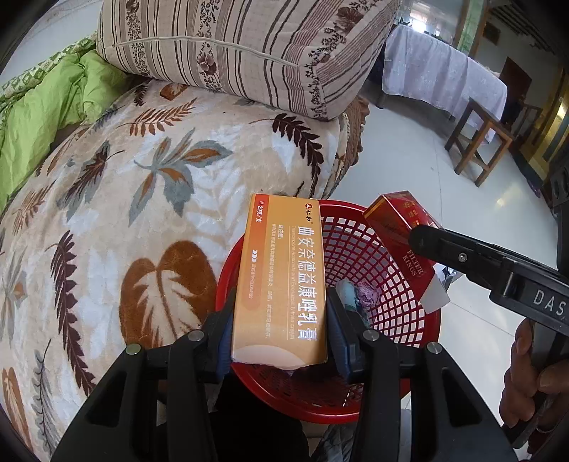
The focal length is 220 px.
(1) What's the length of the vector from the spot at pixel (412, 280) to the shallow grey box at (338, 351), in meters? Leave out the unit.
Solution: Not in this picture
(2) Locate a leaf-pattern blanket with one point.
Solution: (142, 199)
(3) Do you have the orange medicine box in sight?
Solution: Yes
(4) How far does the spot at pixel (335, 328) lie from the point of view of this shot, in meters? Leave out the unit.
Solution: 0.086
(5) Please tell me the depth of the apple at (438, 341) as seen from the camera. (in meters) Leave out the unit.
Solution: Not visible
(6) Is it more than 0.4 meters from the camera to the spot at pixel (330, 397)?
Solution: No
